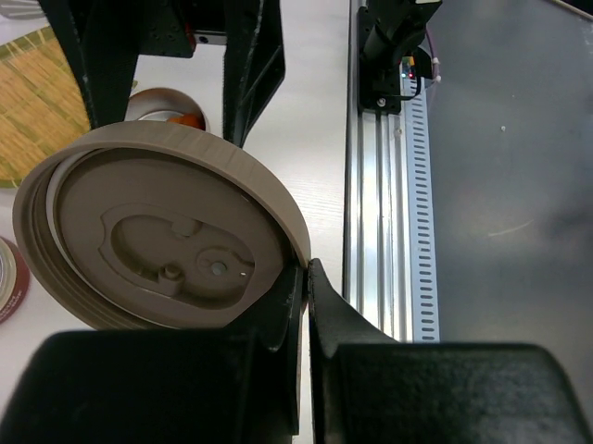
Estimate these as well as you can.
point (544, 205) camera range = 57.9 cm
camera range to point (280, 255) = 14.4 cm
point (180, 159) distance from lens = 12.1 cm
